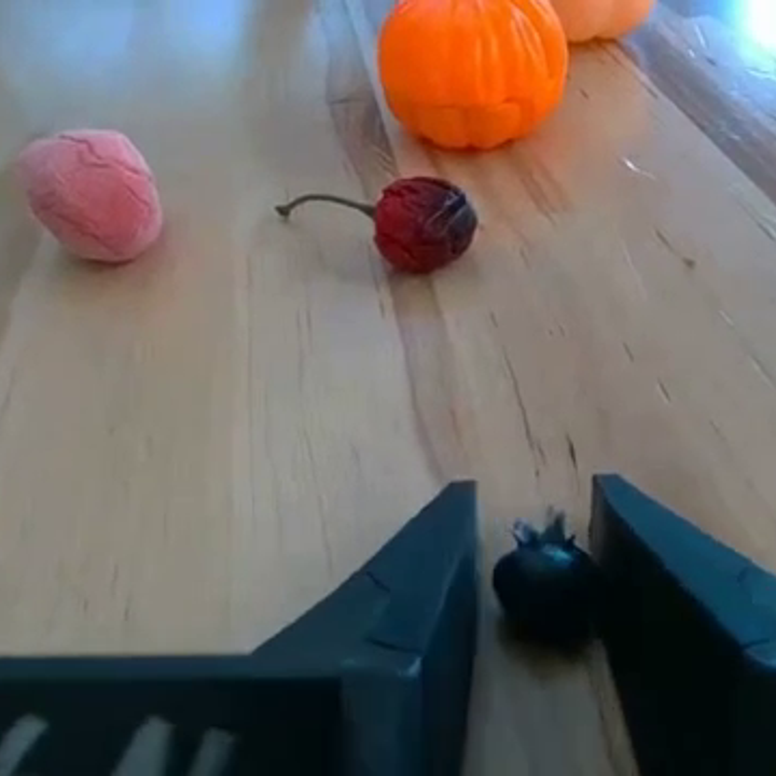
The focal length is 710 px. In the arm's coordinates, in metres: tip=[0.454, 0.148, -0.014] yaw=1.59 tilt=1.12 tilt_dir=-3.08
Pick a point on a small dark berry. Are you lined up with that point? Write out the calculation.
Small dark berry: at (539, 583)
Spot straight below the gripper: (535, 523)
Offset right in the image: about 0.000 m
Offset up in the image: about -0.014 m
Image right, in the arm's axes = (cos(yaw), sin(yaw)) = (cos(1.59), sin(1.59)) = (-0.019, 1.000)
Image up, in the arm's axes = (-sin(yaw), cos(yaw)) = (-1.000, -0.019)
Move = offset right * image right + offset up * image up = 0.000 * (-0.019, 1.000) + (-0.014) * (-1.000, -0.019) = (0.014, 0.000) m
Goal = tip + move = (0.454, 0.148) + (0.014, 0.000) = (0.468, 0.148) m
Distance to move = sqrt(0.014^2 + 0.000^2) = 0.014 m
Lined up (within 0.02 m)? 0.014 < 0.02, so yes
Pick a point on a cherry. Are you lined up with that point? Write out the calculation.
Cherry: at (423, 223)
Spot straight below the gripper: (535, 523)
Offset right in the image: about -0.021 m
Offset up in the image: about 0.072 m
Image right, in the arm's axes = (cos(yaw), sin(yaw)) = (cos(1.59), sin(1.59)) = (-0.019, 1.000)
Image up, in the arm's axes = (-sin(yaw), cos(yaw)) = (-1.000, -0.019)
Move = offset right * image right + offset up * image up = -0.021 * (-0.019, 1.000) + 0.072 * (-1.000, -0.019) = (-0.072, -0.022) m
Goal = tip + move = (0.454, 0.148) + (-0.072, -0.022) = (0.382, 0.126) m
Distance to move = sqrt((-0.072)^2 + (-0.022)^2) = 0.075 m
Lined up (within 0.02 m)? 0.075 >= 0.02, so no
